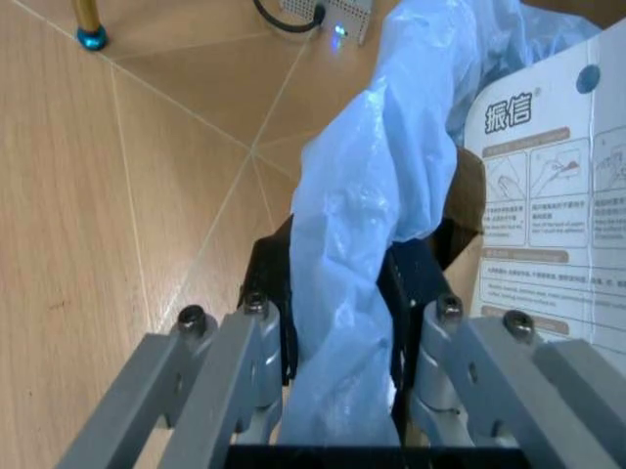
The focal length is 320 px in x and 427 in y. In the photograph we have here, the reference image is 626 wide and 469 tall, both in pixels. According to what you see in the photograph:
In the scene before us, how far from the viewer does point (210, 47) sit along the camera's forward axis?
0.428 metres

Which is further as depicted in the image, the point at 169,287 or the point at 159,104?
the point at 159,104

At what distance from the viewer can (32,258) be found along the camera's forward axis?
0.307m

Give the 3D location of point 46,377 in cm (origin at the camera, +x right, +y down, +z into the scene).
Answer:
(-23.6, 9.5, 28.0)

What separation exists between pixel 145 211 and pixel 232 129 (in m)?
0.126

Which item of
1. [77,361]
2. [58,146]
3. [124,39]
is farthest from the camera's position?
[124,39]

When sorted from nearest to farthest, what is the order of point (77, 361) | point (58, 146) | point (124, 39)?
point (77, 361) < point (58, 146) < point (124, 39)

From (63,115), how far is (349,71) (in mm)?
363

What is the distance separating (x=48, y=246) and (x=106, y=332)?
0.299ft

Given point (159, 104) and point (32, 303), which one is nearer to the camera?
point (32, 303)

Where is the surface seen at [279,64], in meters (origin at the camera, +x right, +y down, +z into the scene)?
(-0.044, -0.178, 0.441)

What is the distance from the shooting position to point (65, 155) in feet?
1.130

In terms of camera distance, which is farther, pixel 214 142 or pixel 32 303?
pixel 214 142

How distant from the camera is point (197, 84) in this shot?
0.406 metres

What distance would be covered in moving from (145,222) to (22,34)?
24.4 centimetres

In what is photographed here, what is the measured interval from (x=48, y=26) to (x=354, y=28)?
15.71 inches

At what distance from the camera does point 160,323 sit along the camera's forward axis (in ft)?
1.030

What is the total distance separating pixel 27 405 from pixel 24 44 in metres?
0.316

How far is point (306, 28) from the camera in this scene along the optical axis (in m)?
0.445

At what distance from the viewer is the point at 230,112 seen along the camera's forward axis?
402mm

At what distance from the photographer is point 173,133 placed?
378 millimetres

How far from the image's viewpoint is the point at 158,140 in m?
0.372

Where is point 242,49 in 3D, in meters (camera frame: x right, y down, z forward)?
(-0.095, -0.193, 0.437)
